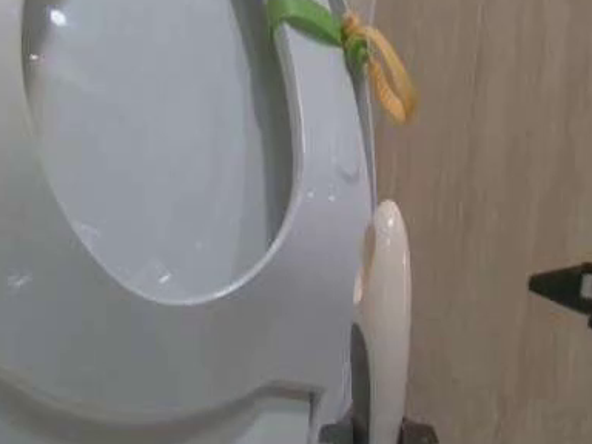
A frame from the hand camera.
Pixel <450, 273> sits 777 mm from the camera.
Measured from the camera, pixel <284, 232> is 406 mm away.
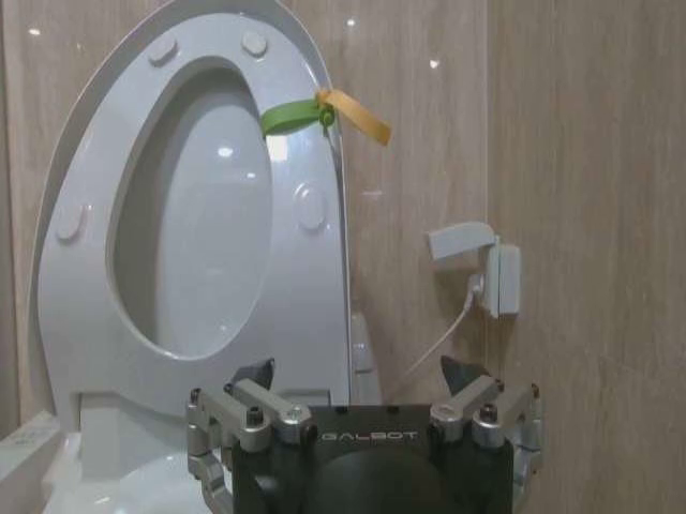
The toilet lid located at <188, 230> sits 486 mm from the camera.
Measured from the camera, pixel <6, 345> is 768 mm away.
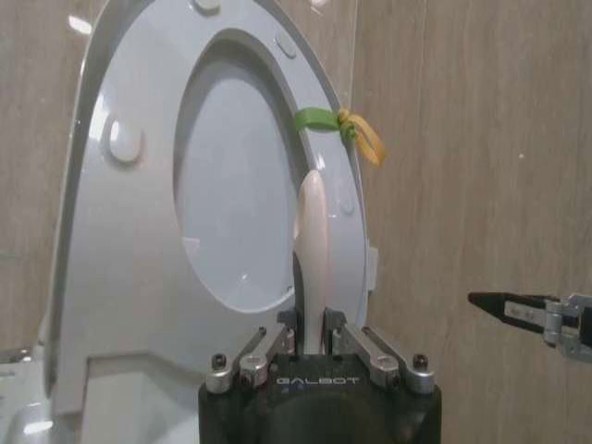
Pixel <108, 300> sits 293 mm from the camera.
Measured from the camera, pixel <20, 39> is 513 mm away.
